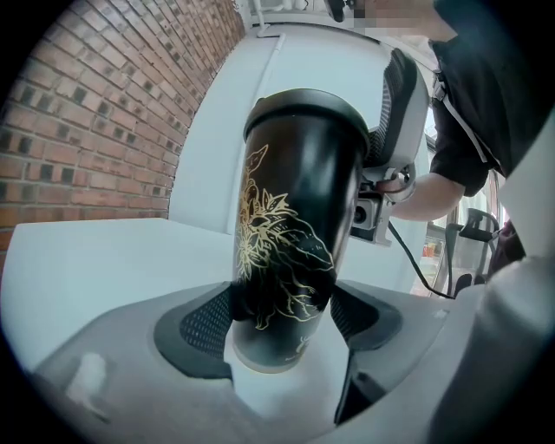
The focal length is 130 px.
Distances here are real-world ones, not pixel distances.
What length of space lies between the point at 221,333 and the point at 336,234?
118 millimetres

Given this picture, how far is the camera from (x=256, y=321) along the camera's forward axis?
0.08 metres

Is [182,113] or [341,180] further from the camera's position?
[182,113]

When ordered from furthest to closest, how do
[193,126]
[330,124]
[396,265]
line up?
[193,126]
[396,265]
[330,124]

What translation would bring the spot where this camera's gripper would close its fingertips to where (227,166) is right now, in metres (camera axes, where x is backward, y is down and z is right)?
(-0.442, -0.292, -0.245)

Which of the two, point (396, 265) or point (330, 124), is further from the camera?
point (396, 265)

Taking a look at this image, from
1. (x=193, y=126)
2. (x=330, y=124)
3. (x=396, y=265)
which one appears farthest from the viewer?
(x=193, y=126)

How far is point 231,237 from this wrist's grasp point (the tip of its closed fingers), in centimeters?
43.4

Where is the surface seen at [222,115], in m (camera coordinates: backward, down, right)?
(-0.556, -0.544, -0.302)

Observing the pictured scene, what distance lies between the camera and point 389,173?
0.09 metres

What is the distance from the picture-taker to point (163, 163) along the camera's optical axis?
0.49 meters

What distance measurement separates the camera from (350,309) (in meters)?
0.07

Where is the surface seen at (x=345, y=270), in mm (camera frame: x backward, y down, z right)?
(-480, 211, 268)

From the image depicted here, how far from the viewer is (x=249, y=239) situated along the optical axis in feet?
0.26

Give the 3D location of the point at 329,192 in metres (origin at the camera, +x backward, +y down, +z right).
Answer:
(-0.071, -0.015, 0.029)

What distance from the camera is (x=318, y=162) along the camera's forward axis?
0.225 ft

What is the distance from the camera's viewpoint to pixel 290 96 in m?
0.07

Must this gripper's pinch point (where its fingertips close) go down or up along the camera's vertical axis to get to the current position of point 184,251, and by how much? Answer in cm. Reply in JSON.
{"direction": "down", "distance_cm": 2.4}

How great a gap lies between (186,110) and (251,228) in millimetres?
877

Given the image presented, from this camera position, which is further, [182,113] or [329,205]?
[182,113]

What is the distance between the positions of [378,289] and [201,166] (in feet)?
2.42

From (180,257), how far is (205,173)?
1.541 feet

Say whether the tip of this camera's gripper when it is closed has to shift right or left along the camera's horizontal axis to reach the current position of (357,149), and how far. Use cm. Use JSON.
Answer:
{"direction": "right", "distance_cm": 4.5}

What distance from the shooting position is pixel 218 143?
0.56m

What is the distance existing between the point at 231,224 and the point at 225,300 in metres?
0.48

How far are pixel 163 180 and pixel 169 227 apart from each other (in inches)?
11.54

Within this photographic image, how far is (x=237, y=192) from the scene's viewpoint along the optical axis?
0.54 m
